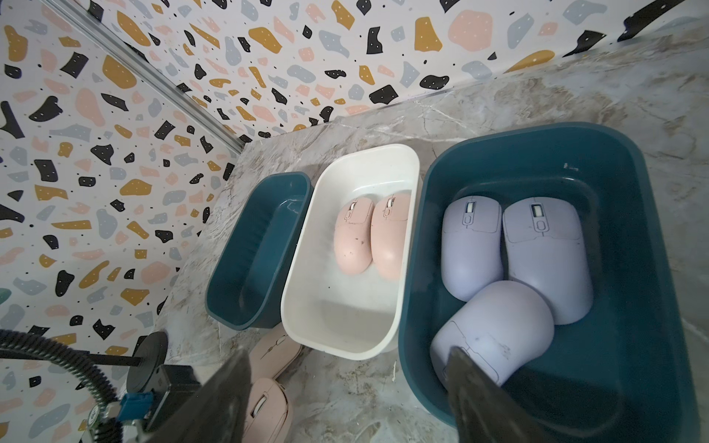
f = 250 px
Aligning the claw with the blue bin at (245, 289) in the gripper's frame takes 19.5 cm to the left and 22.3 cm down.
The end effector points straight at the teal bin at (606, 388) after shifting 18.9 cm to the right and 9.7 cm down.
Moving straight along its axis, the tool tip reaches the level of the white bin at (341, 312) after 18.5 cm.
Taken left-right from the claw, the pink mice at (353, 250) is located 0.3 cm to the right.
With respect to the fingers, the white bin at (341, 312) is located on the left.
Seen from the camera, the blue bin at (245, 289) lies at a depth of 45.7 cm.
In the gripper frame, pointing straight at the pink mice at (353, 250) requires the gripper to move down.
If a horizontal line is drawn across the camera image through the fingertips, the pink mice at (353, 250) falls above it.
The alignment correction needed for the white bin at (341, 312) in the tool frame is 1.3 cm to the left and 16.6 cm down.
